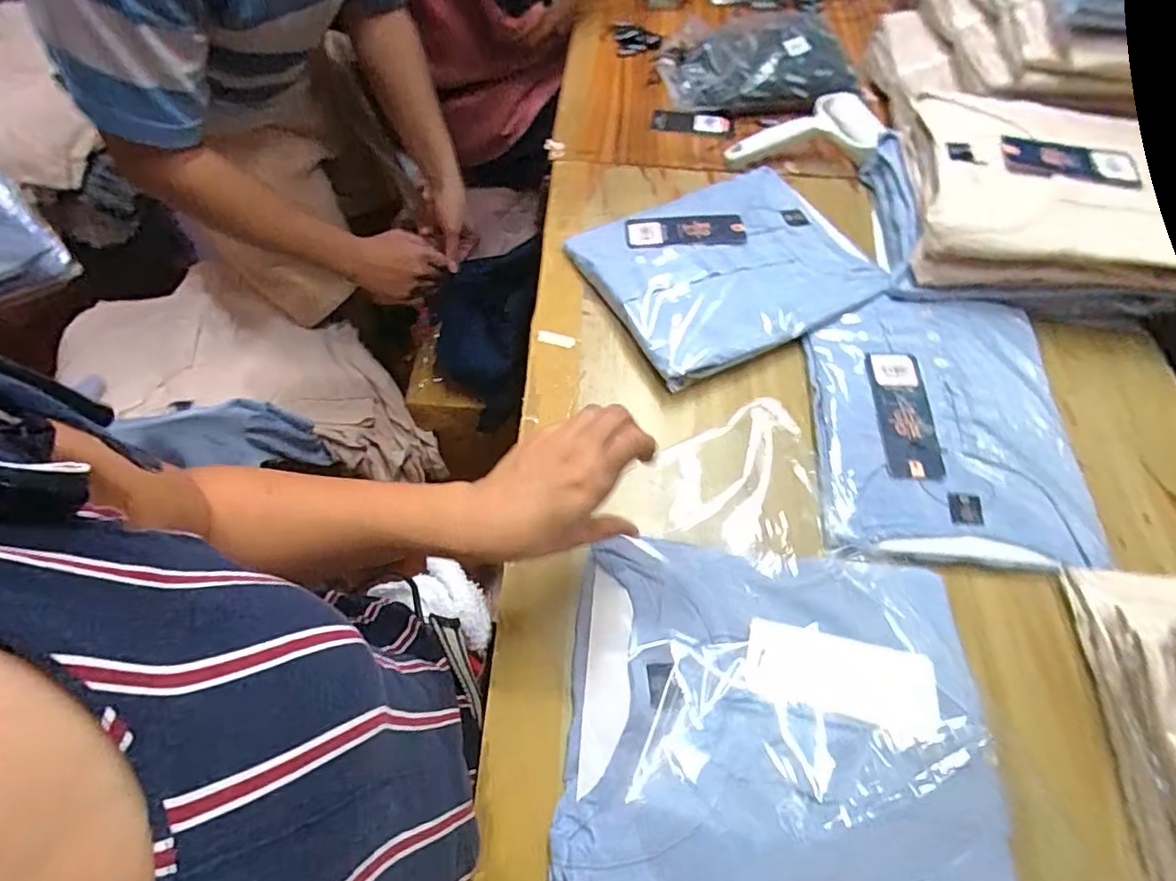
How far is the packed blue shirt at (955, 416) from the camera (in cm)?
48.4
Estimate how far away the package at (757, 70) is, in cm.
75.6
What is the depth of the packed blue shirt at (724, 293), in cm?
56.8
